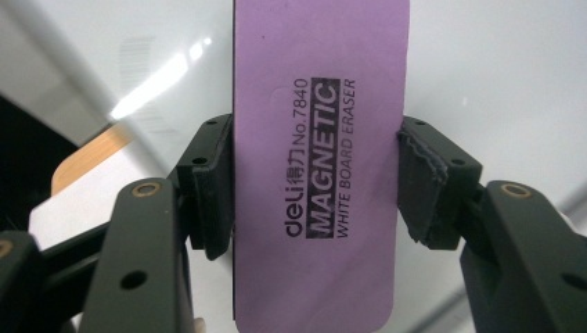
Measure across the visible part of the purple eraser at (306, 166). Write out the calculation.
Actual size ~ 5.3 cm
Endpoints: (236, 166), (396, 166)
Size in pixels = 396 - 236 = 160 px
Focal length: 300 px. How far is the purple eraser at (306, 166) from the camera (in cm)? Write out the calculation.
Distance from the camera = focal length * actual size / size in pixels = 300 * 5.3 / 160 = 9.9 cm
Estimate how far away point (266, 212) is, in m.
0.096
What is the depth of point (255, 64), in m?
0.090
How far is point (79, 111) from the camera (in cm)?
138.1
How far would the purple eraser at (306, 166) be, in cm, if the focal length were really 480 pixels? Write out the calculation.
Distance from the camera = focal length * actual size / size in pixels = 480 * 5.3 / 160 = 15.9 cm
